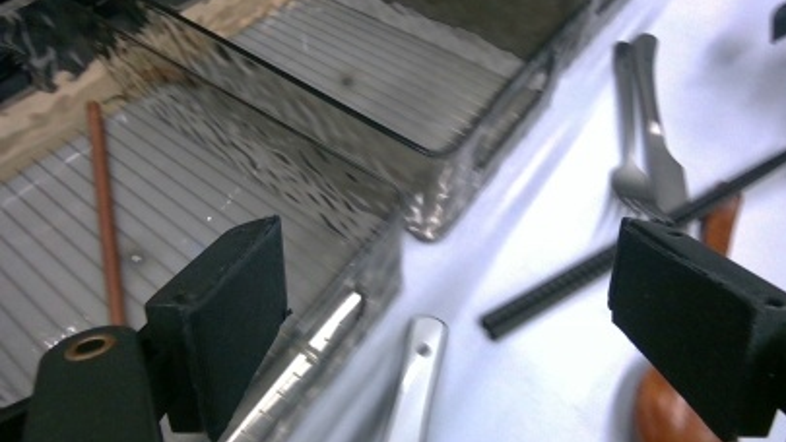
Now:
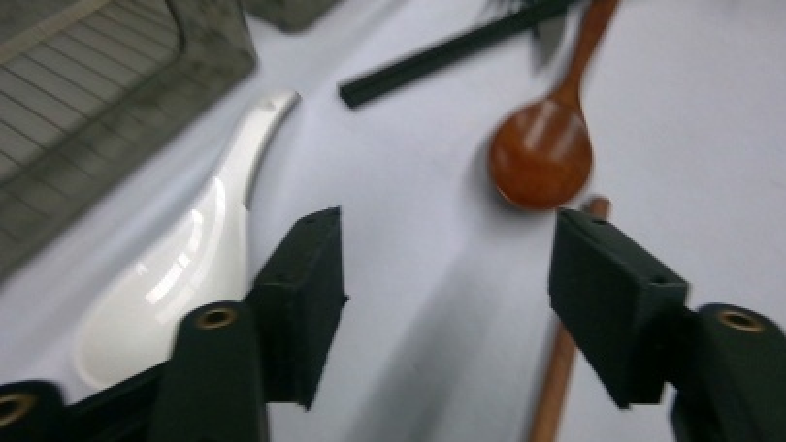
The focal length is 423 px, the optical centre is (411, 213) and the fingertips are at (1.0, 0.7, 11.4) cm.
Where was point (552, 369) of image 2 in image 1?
out of view
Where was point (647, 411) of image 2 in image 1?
out of view
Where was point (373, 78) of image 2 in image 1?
[509, 310]
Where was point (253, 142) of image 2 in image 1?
[418, 396]
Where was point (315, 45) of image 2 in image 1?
[450, 254]
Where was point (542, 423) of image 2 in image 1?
out of view
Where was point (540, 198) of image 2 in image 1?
out of view
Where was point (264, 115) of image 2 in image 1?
[424, 362]
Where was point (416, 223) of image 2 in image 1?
out of view
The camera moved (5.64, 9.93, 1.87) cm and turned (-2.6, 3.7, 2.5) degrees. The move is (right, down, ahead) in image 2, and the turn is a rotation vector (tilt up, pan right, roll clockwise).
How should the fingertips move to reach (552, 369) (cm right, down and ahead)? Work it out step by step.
Same point in image 1: out of view, so can't triangulate
Estimated depth ~ 13.8 cm
Right of the camera = (x - centre x) * depth / focal length = (552 - 411) * 13.8 / 423 = 4.6 cm
Down from the camera = (y - centre y) * depth / focal length = (369 - 213) * 13.8 / 423 = 5.1 cm
Offset = (right, down, depth) - fingertips = (4.6, 5.1, 13.8) - (1.0, 0.7, 11.4) = (3.6, 4.4, 2.4) cm
Is that point where the fingertips would close? no
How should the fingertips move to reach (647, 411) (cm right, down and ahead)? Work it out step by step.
Same point in image 1: out of view, so can't triangulate
Estimated depth ~ 13.4 cm
Right of the camera = (x - centre x) * depth / focal length = (647 - 411) * 13.4 / 423 = 7.5 cm
Down from the camera = (y - centre y) * depth / focal length = (411 - 213) * 13.4 / 423 = 6.3 cm
Offset = (right, down, depth) - fingertips = (7.5, 6.3, 13.4) - (1.0, 0.7, 11.4) = (6.5, 5.6, 2.0) cm
Is that point where the fingertips would close? no
